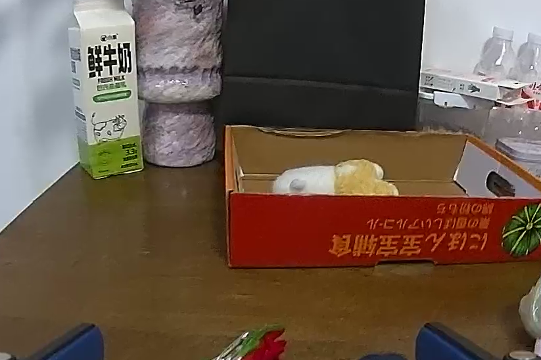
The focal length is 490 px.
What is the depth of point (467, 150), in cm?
62.3
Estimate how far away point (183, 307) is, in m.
0.37
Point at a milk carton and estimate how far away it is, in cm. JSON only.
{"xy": [104, 33], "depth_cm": 56.2}
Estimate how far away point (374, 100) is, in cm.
61.8
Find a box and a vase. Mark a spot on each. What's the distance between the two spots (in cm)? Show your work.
Box: pixel (469, 205), depth ~ 41.2 cm
Vase: pixel (177, 25), depth ~ 58.5 cm
Difference in the image plane ~ 37.1 cm
Depth difference = 58.5 - 41.2 = 17.3 cm
Distance = sqrt(difference in the image plane**2 + depth difference**2) = sqrt(37.1**2 + 17.3**2) = 40.9 cm
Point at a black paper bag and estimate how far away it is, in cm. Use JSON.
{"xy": [323, 37], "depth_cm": 59.7}
